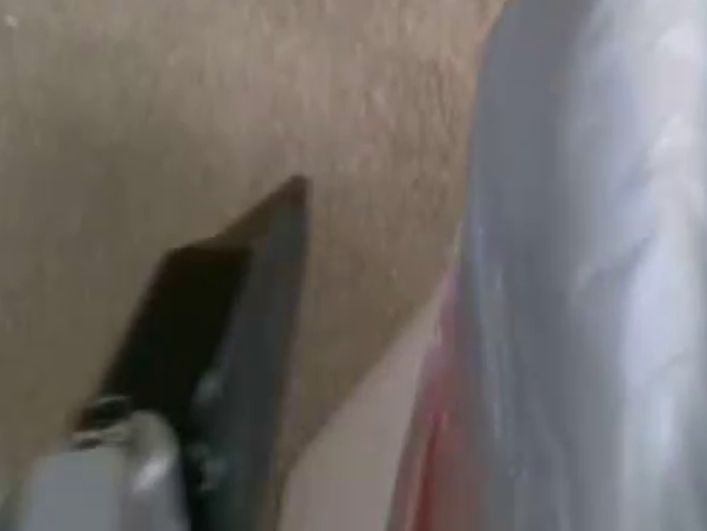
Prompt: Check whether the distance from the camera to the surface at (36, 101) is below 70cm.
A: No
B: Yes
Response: B

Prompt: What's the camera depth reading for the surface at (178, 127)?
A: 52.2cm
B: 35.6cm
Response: B

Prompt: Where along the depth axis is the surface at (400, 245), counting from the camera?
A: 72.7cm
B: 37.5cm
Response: B

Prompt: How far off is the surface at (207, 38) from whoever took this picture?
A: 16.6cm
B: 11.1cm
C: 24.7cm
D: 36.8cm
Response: D

